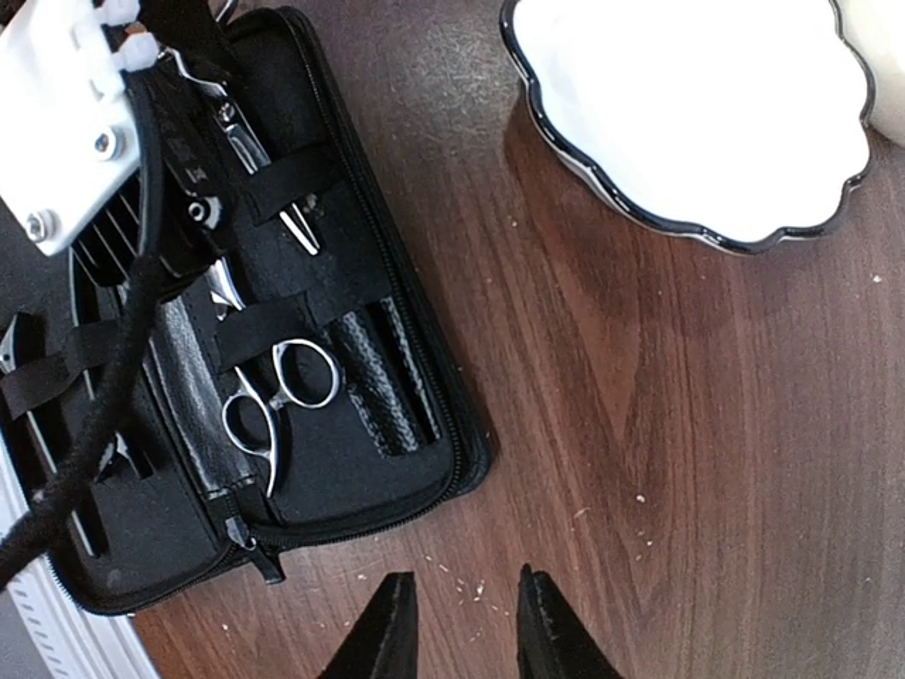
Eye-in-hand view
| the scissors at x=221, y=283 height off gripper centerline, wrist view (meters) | up by 0.039 |
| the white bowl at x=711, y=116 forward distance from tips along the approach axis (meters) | 0.079 |
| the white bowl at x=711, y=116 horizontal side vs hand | right |
